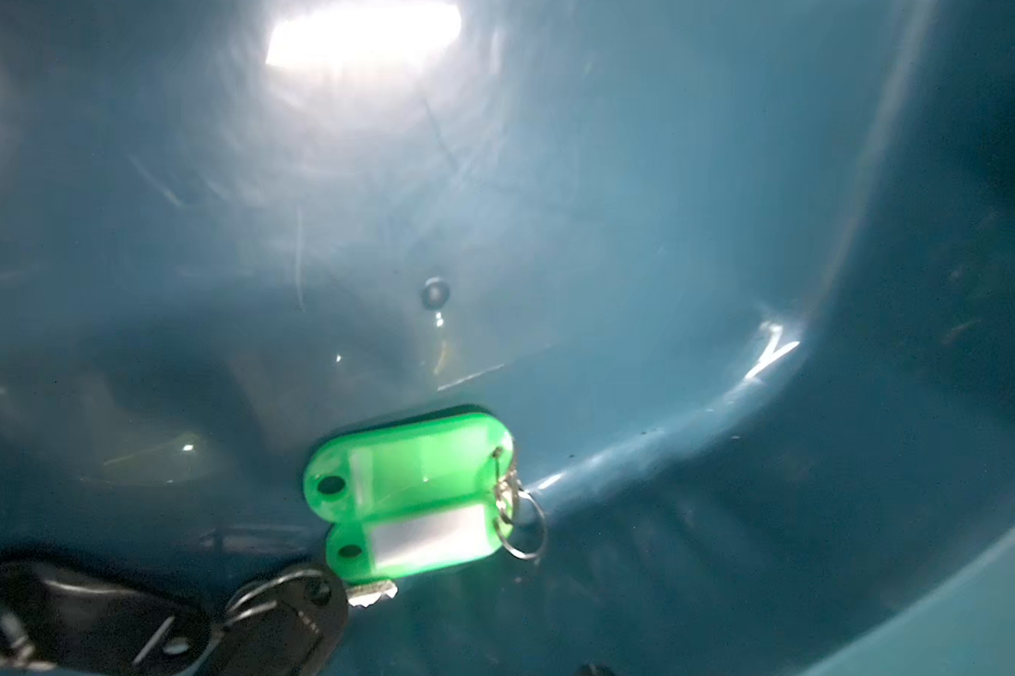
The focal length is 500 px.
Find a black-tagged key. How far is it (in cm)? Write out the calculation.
Location: (75, 623)
Opposite edges: (75, 671), (86, 571)
Span in pixels = √((86 − 75)² + (671 − 571)²) = 101 px
Actual span ≈ 2.1 cm
Distance = focal length × actual span ÷ span in pixels = 500 × 2.1 ÷ 101 = 10.4 cm
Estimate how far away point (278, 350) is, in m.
0.11
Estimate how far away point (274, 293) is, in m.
0.10
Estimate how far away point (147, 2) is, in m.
0.08
